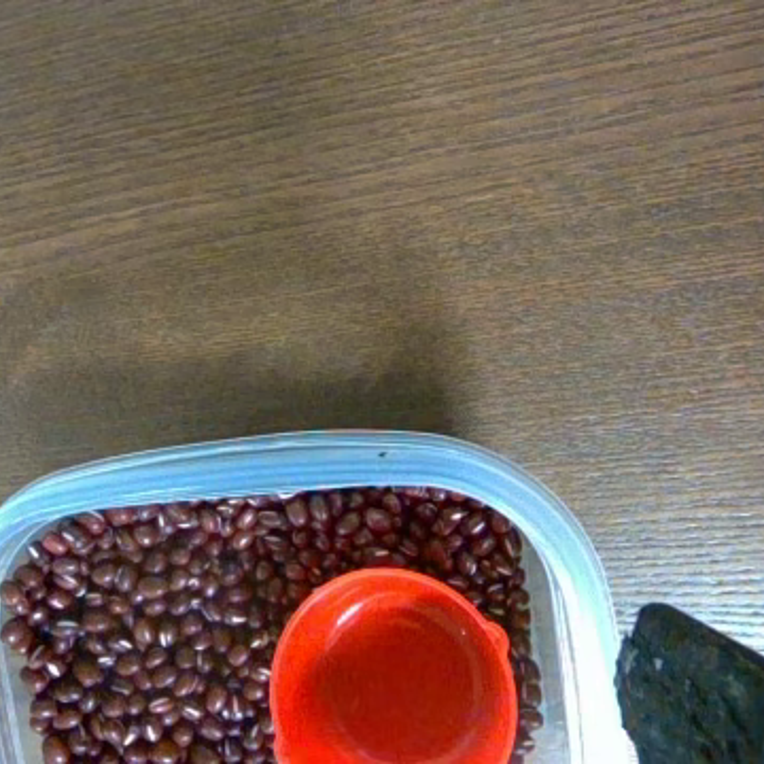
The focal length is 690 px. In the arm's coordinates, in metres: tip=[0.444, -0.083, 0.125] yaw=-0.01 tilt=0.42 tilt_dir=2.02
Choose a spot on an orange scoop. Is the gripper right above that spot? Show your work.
Orange scoop: pixel (389, 671)
Going straight down, the gripper lands at: (372, 485)
Gap right in the picture ≈ 0.007 m
Gap up in the picture ≈ -0.042 m
Picture right, in the arm's axes = (cos(yaw), sin(yaw)) = (cos(-0.01), sin(-0.01)) = (1.000, -0.010)
Picture up, in the arm's axes = (-sin(yaw), cos(yaw)) = (0.010, 1.000)
Move = gap right × picture right + gap up × picture up = 0.007 × (1.000, -0.010) + (-0.042) × (0.010, 1.000) = (0.007, -0.042) m
Goal = tip + move = (0.444, -0.083) + (0.007, -0.042) = (0.451, -0.125) m
Length of the move = √(0.007² + (-0.042)²) = 0.043 m
Lined up (within 0.02 m)? 0.043 ≥ 0.02, so no
